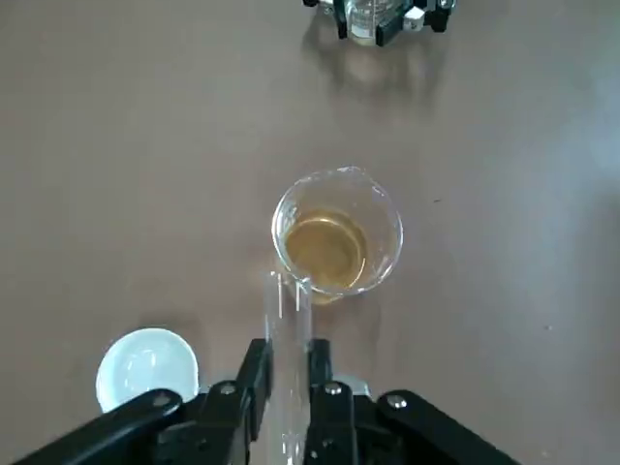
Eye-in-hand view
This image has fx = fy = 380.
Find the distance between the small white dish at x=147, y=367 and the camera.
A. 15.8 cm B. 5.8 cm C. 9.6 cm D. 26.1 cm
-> D.
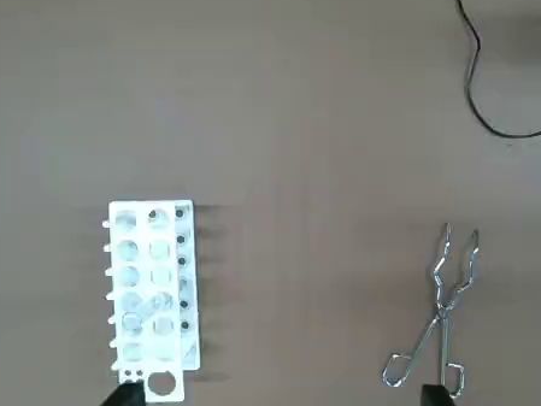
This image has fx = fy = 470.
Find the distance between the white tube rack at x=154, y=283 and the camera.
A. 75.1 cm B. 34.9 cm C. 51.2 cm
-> C.
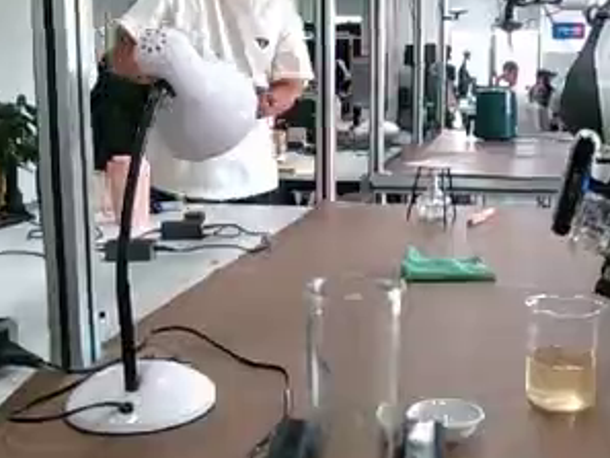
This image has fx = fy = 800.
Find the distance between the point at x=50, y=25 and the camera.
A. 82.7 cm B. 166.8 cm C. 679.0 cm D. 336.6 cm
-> A.
